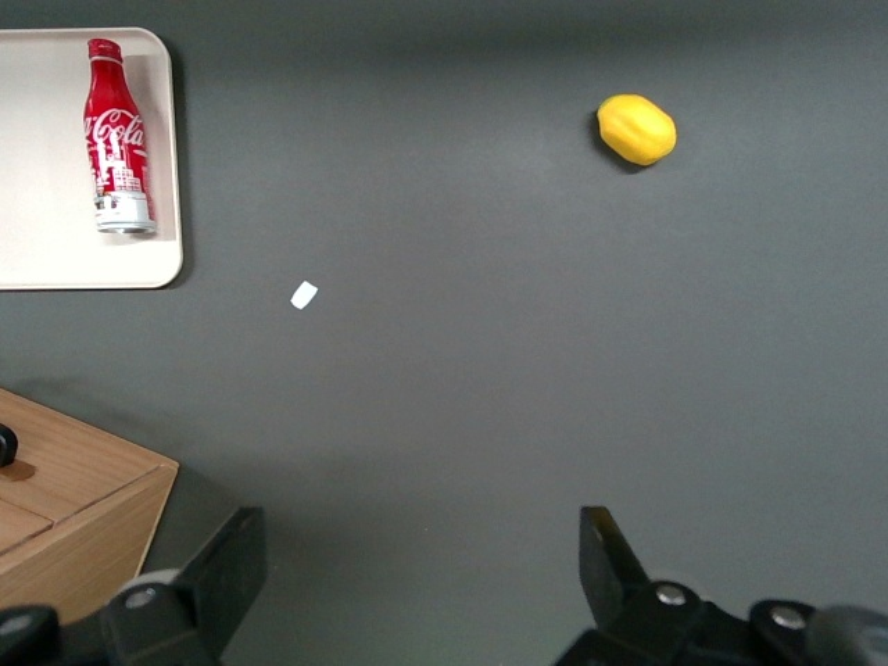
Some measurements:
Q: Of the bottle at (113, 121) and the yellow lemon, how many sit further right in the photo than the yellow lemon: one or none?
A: none
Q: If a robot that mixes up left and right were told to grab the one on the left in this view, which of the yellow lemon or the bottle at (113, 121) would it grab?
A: the yellow lemon
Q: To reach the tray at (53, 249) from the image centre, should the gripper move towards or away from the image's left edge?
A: towards
